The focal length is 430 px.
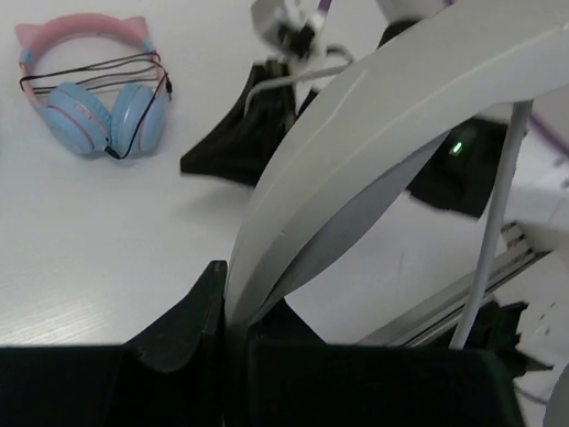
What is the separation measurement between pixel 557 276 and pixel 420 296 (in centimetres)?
30.5

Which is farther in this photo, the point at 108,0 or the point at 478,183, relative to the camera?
the point at 108,0

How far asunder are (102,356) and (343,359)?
1.9 cm

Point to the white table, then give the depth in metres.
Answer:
[52,255], 0.495 metres

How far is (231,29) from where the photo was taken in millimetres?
694

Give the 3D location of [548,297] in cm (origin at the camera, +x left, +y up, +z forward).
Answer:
(-46.5, -14.9, 77.9)

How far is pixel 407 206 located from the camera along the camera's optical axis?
72.7 cm

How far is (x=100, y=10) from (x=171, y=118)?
190mm

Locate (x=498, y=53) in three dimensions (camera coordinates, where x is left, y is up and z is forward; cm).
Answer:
(-3.1, 2.3, 6.4)

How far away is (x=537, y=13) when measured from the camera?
0.220 ft

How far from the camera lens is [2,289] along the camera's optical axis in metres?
0.465

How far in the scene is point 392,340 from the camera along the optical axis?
64.0cm

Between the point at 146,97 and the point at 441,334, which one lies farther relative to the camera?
the point at 441,334

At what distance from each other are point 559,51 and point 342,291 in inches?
23.20

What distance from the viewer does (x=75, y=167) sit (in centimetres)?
53.6

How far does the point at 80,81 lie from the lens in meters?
0.561

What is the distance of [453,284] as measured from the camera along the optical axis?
28.25 inches

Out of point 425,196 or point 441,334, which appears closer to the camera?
point 425,196
